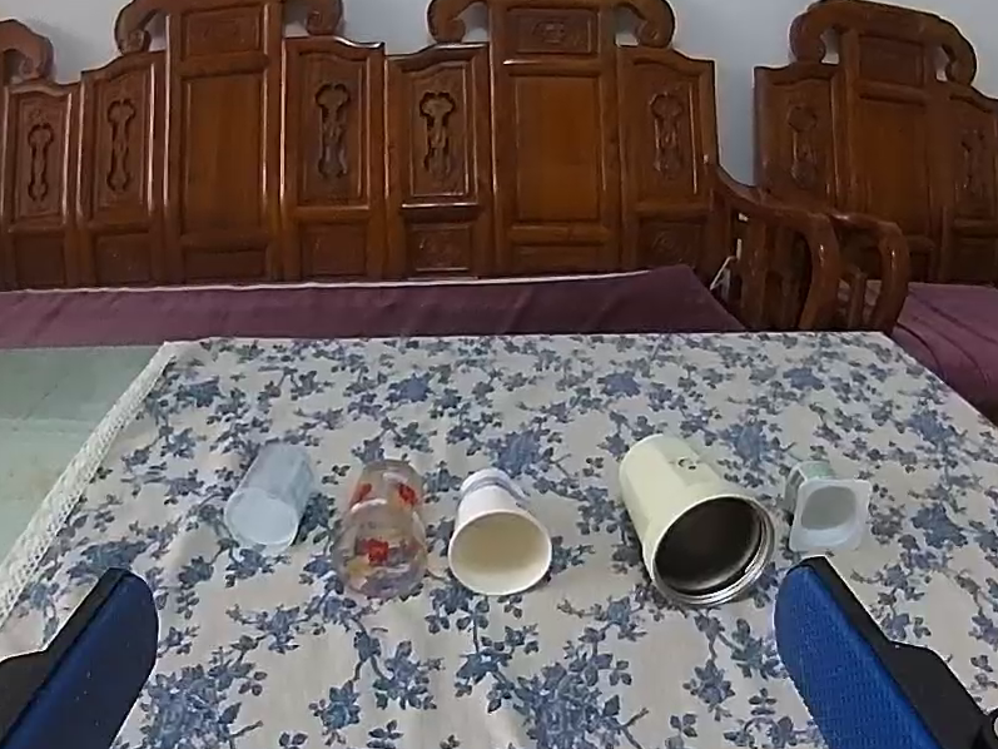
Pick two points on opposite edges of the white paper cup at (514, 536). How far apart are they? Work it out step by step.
Real size ≈ 7.0 cm
Edge pixels: (454, 525), (550, 543)
Size in the image = √((550 - 454)² + (543 - 525)²) = 98 px
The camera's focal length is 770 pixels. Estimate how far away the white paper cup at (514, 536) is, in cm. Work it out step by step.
Distance = focal length · real size / size in the image = 770 · 7.0 / 98 = 55.0 cm
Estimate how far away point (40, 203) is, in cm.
157.8
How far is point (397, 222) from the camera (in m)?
1.587
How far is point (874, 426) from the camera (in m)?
0.752
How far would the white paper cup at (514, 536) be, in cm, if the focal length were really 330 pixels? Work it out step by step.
Distance = focal length · real size / size in the image = 330 · 7.0 / 98 = 23.6 cm
